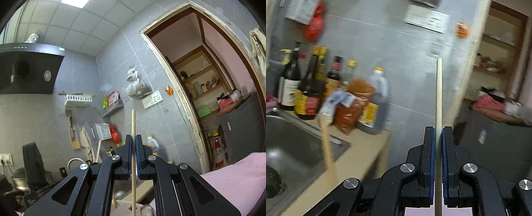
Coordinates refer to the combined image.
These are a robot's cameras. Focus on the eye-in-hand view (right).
Work out how far the spot at pixel (503, 142) is from the blurred wooden utensil located at (327, 146). No need to be exact. 1186 mm
Work out how far the spot at pixel (505, 121) is from the spot at pixel (459, 179). No need to be exact. 1180 mm
Work out how far the spot at pixel (487, 44) is from the spot at pixel (312, 134). No need to be exact. 1995 mm
